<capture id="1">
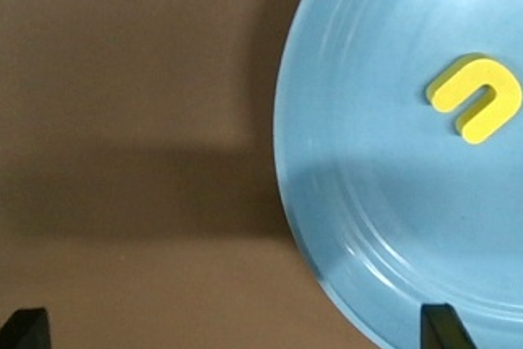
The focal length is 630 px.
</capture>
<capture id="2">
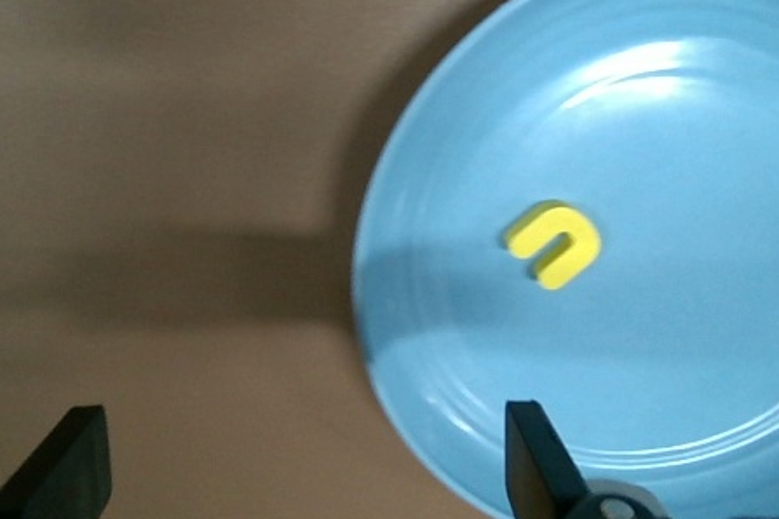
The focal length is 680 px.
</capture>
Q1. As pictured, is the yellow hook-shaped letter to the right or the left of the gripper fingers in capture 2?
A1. right

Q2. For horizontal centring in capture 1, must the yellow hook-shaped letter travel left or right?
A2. left

